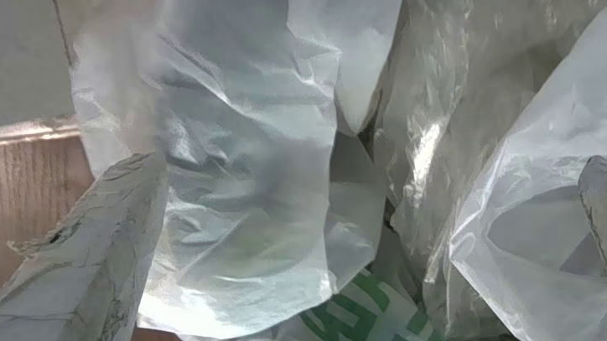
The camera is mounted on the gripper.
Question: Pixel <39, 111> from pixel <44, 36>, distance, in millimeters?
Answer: ~58 millimeters

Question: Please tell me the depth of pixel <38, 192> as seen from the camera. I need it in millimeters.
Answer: ~508 millimeters

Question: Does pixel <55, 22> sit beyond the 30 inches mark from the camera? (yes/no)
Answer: no

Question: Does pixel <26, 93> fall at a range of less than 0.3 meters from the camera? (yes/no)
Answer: no

